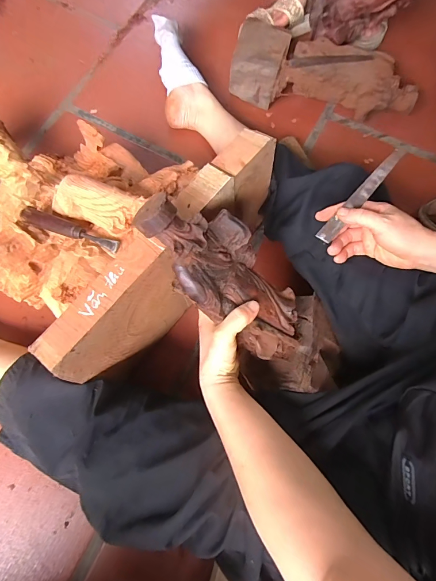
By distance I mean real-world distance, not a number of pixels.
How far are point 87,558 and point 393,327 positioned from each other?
1.824 ft

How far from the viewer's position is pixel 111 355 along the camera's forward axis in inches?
17.75

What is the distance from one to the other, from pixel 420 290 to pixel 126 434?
0.400 metres

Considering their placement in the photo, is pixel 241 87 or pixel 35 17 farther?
pixel 35 17

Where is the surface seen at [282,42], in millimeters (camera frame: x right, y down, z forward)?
(129, -494, 663)

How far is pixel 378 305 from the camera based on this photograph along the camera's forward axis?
1.458ft

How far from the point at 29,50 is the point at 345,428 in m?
0.984

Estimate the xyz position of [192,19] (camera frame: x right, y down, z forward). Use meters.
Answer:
(-0.061, -0.657, 0.808)

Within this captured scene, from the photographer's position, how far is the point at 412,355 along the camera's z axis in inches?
14.84

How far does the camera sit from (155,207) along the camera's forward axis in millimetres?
341

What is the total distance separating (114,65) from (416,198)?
73.9cm

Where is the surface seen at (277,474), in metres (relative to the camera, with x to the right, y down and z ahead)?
(0.055, 0.169, 0.306)

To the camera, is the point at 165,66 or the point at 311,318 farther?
the point at 165,66

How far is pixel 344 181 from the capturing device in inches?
19.69

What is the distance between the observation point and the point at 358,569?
0.239m

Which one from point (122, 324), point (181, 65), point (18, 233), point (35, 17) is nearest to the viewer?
point (122, 324)

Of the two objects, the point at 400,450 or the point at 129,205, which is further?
the point at 129,205

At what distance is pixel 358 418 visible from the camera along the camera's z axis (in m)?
0.359

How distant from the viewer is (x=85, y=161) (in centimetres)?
59.6

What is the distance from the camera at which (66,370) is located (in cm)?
37.7

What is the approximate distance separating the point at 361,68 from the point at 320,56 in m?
0.085

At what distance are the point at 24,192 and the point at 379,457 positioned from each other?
589mm

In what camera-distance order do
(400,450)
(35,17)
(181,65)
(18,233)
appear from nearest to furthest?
(400,450) < (18,233) < (181,65) < (35,17)
